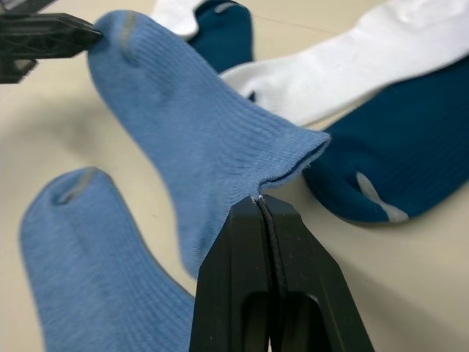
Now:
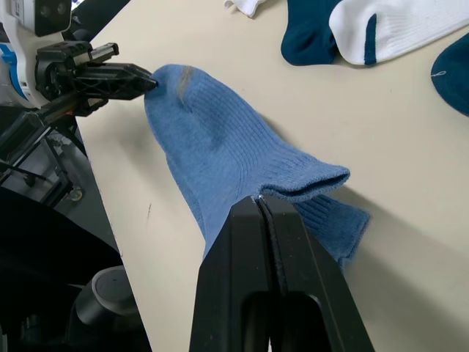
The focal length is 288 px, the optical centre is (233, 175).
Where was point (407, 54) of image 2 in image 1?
hidden
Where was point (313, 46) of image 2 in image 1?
hidden
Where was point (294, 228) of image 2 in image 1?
on the gripper
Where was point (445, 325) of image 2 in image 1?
out of view
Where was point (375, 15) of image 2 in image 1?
[254, 92]
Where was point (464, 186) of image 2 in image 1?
hidden
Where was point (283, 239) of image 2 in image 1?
on the gripper
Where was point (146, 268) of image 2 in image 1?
out of view
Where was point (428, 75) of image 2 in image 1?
hidden
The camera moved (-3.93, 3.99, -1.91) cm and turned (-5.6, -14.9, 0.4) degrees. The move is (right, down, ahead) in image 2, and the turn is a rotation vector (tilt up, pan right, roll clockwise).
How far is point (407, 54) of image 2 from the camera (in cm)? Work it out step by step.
Match in image 1: hidden, so can't triangulate
Estimated depth ≈ 20.3 cm
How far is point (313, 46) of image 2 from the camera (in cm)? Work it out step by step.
Match in image 1: hidden, so can't triangulate
Estimated depth ≈ 24.4 cm
